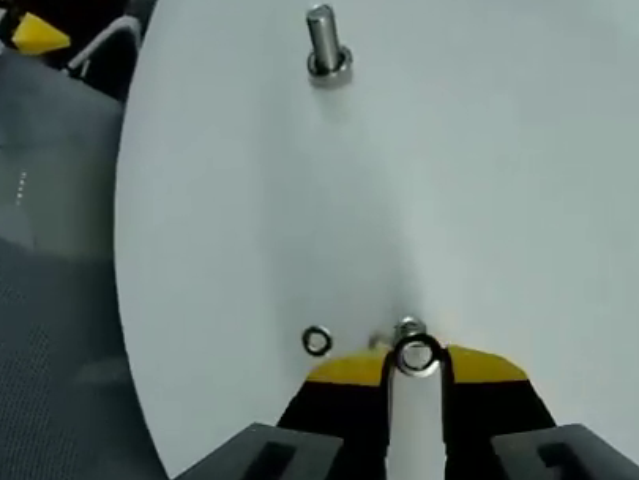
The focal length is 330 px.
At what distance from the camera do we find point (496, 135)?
0.679 feet

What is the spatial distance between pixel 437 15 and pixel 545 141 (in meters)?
0.16

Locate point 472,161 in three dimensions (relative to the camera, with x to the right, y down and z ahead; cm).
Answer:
(10.4, -5.3, 20.6)

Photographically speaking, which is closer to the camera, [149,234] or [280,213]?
[280,213]

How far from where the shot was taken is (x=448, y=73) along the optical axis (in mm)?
227

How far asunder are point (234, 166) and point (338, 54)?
11.4cm

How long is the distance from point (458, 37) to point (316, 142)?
16.0cm

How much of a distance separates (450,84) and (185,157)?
22.2 cm

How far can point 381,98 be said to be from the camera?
232mm

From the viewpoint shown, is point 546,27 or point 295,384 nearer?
point 295,384

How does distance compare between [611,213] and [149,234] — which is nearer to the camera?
[611,213]

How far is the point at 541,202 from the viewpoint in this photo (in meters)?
0.19

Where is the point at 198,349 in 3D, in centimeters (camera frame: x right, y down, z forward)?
(-8.9, 7.7, 21.7)

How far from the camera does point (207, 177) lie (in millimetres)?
246

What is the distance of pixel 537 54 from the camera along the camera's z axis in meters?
0.21

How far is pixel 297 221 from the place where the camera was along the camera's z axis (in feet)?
0.73

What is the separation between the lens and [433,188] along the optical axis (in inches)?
8.18

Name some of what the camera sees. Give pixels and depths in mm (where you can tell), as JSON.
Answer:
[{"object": "small washer", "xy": [417, 356], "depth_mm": 121}, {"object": "grey mesh chair", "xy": [3, 234]}, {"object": "stud", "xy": [328, 45], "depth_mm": 207}]
